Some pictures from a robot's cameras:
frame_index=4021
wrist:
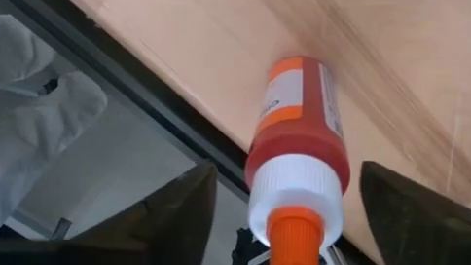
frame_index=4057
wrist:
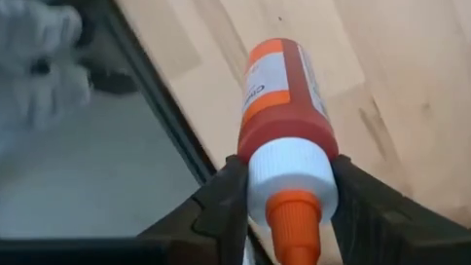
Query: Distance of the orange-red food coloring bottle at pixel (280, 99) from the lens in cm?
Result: The camera is separated from the orange-red food coloring bottle at pixel (280, 99) by 10.7 centimeters.
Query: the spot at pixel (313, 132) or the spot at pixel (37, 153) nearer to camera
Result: From the camera's viewpoint, the closer of the spot at pixel (313, 132) and the spot at pixel (37, 153) is the spot at pixel (313, 132).
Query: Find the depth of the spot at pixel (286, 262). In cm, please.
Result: The depth at the spot at pixel (286, 262) is 7.5 centimeters.
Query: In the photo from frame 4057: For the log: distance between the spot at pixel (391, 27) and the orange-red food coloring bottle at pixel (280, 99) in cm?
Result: The spot at pixel (391, 27) and the orange-red food coloring bottle at pixel (280, 99) are 22.5 centimeters apart.
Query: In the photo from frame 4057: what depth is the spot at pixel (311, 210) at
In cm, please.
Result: The spot at pixel (311, 210) lies at roughly 8.2 centimeters from the camera.
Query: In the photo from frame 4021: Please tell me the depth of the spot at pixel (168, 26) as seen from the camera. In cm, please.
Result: The spot at pixel (168, 26) appears at a camera distance of 16.2 centimeters.
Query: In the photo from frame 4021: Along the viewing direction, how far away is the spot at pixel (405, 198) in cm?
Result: Seen from the camera, the spot at pixel (405, 198) lies at a depth of 6.8 centimeters.
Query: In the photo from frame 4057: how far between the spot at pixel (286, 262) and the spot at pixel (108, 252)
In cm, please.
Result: The spot at pixel (286, 262) and the spot at pixel (108, 252) sit about 5.0 centimeters from each other.
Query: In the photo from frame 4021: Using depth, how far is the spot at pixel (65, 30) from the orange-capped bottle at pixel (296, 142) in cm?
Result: Measured point to point, the spot at pixel (65, 30) and the orange-capped bottle at pixel (296, 142) are 14.7 centimeters apart.
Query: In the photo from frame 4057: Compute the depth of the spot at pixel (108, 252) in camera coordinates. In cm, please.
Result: Measured from the camera, the spot at pixel (108, 252) is 3.7 centimeters away.
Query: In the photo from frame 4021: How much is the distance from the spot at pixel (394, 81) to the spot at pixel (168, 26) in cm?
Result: Measured in 3D, the distance from the spot at pixel (394, 81) to the spot at pixel (168, 26) is 11.7 centimeters.
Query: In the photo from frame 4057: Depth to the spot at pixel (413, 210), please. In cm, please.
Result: In camera coordinates, the spot at pixel (413, 210) has a depth of 6.3 centimeters.
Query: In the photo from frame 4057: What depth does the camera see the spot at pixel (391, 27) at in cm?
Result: The range from the camera to the spot at pixel (391, 27) is 27.2 centimeters.
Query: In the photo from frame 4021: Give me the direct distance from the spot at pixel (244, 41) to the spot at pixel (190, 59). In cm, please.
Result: A string stretched from the spot at pixel (244, 41) to the spot at pixel (190, 59) would measure 3.1 centimeters.
